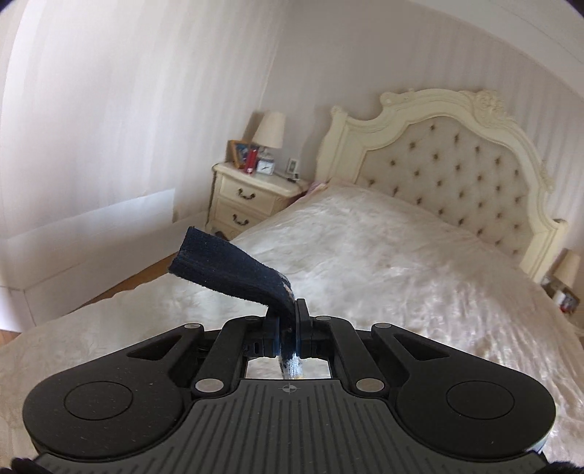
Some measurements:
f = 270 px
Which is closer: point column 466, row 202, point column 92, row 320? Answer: point column 92, row 320
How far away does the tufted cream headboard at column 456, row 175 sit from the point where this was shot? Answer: 1.35 m
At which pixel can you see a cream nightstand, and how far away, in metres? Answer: column 248, row 201, 1.57 m
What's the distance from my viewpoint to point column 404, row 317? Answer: 0.63 m
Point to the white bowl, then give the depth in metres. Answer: not in frame
